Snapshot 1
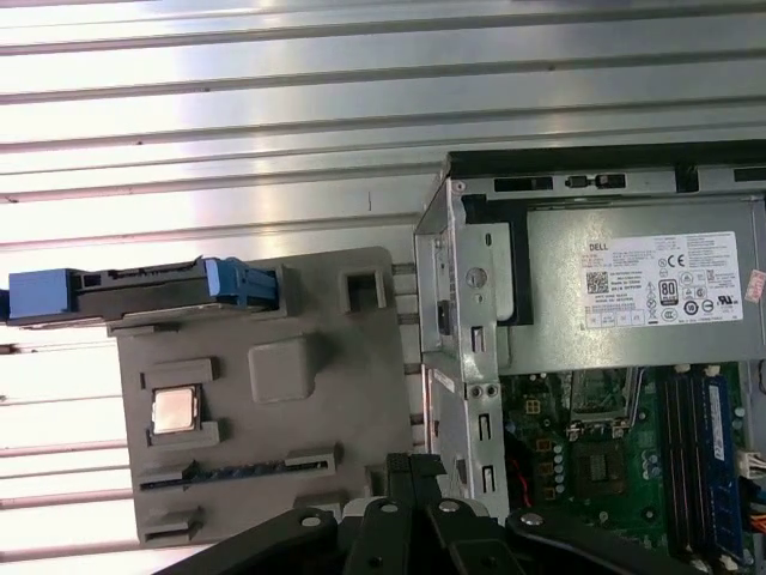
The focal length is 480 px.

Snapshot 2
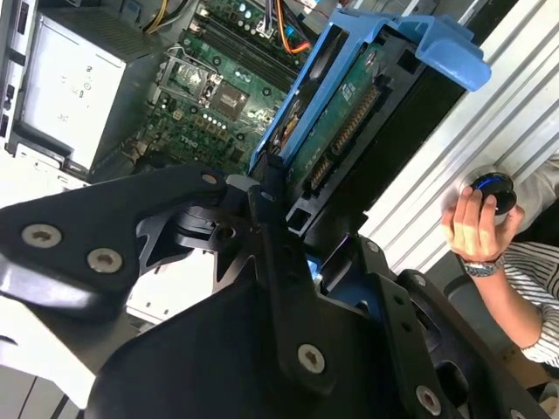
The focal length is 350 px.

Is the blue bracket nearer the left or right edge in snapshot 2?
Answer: right
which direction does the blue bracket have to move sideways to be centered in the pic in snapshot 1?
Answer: right
